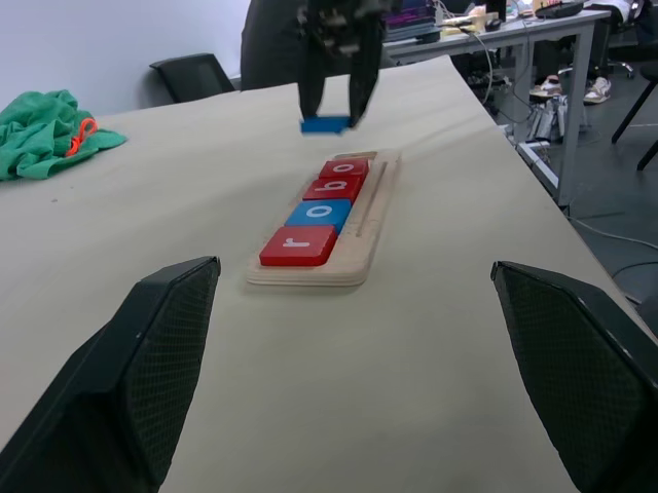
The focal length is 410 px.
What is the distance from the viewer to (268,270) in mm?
193

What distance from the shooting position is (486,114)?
380 millimetres

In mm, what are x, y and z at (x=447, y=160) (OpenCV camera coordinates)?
(87, -65, 296)

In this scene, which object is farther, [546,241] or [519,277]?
[546,241]

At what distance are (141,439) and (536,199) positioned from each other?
224 mm

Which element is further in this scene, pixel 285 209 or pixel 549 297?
pixel 285 209

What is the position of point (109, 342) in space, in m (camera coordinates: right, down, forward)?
(-0.034, 0.015, 0.062)

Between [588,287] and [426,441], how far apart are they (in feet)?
0.197

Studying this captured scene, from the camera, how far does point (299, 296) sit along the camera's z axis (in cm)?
18.3

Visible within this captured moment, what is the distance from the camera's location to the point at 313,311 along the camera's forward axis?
17.2cm

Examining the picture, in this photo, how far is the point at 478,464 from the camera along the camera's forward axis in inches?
3.77

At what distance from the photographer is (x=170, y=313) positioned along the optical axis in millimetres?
71

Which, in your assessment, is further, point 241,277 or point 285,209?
point 285,209

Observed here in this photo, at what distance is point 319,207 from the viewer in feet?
0.765

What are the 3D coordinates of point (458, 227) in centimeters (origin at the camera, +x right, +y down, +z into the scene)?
(6.8, -1.1, 21.1)

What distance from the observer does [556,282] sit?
78mm

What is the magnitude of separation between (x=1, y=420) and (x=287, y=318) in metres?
0.108

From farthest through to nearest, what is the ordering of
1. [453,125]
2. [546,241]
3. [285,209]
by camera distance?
[453,125]
[285,209]
[546,241]

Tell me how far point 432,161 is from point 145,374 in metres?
0.272

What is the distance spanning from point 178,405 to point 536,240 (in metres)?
0.174

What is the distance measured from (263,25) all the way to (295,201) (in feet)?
2.601

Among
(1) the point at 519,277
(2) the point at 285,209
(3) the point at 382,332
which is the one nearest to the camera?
(1) the point at 519,277

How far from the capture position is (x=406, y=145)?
1.109ft
